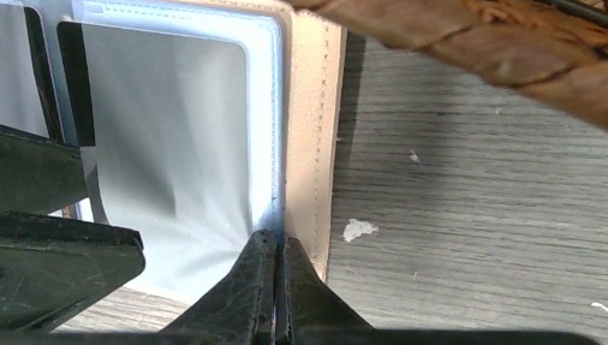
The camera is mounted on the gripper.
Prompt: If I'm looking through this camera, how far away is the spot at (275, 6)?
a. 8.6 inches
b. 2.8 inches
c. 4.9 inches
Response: c

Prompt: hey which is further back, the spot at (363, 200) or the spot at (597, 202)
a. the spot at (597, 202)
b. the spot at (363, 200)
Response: b

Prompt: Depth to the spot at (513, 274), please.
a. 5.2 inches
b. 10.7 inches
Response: a

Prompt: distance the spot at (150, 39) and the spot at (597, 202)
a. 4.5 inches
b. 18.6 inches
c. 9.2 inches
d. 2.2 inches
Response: a

